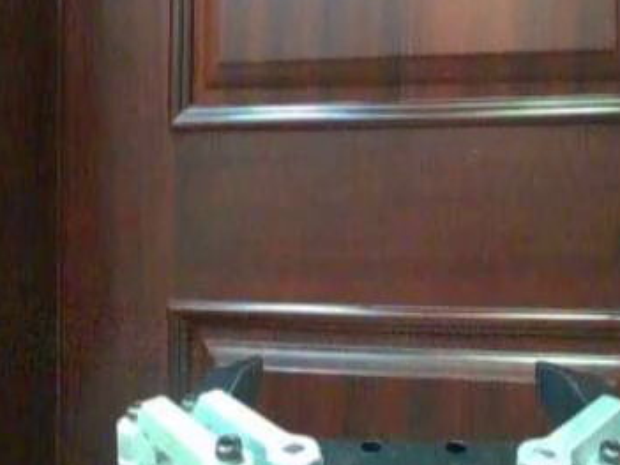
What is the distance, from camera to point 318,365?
541 millimetres

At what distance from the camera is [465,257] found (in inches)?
19.74

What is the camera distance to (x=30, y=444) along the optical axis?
1.846 ft

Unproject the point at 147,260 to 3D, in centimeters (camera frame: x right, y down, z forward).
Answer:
(-15.4, 1.9, 57.5)

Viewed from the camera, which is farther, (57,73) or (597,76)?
(57,73)

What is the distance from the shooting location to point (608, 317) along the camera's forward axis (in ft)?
1.554

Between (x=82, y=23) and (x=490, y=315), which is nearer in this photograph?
(x=490, y=315)

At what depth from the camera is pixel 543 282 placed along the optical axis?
1.593ft

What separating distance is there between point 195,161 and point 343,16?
0.571ft

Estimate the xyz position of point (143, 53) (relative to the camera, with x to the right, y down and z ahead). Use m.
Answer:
(-0.158, -0.130, 0.566)

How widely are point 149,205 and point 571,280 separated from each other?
1.292ft

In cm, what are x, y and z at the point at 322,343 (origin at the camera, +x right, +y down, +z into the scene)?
(1.3, 7.6, 53.9)

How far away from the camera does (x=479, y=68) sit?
493 millimetres

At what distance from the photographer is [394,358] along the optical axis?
1.717ft

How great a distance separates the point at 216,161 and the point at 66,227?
16.0 cm

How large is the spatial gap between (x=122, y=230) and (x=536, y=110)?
0.397 m

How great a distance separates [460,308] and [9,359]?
39.7 cm

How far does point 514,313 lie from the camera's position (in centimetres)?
49.3

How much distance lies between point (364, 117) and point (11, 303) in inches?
13.17

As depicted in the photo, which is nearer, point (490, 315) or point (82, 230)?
point (490, 315)

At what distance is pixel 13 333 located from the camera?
0.541m
